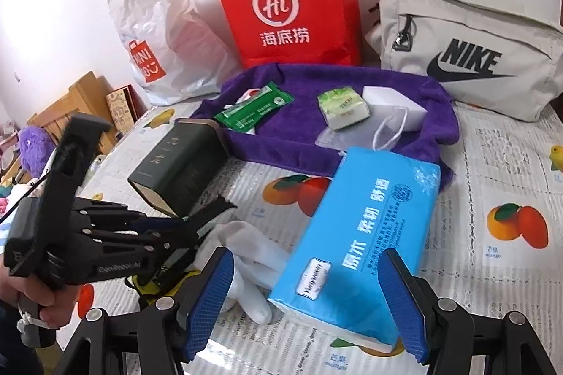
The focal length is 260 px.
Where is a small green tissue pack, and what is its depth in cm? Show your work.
Pixel: (343, 105)
Edges: (323, 115), (363, 99)
Apparent size = sqrt((363 - 323)^2 + (115 - 99)^2) = 43 px
Real size: about 5.4 cm
Depth = focal length * real size / apparent size = 260 * 5.4 / 43 = 32.7 cm
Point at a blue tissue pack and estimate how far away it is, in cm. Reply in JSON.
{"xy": [360, 236], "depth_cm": 17.2}
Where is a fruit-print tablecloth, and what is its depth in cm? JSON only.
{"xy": [512, 278], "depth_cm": 17.1}
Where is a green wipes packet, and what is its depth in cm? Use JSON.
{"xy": [254, 109], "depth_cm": 38.5}
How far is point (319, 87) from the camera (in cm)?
42.6
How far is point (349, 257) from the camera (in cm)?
16.3
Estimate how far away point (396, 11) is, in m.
0.333
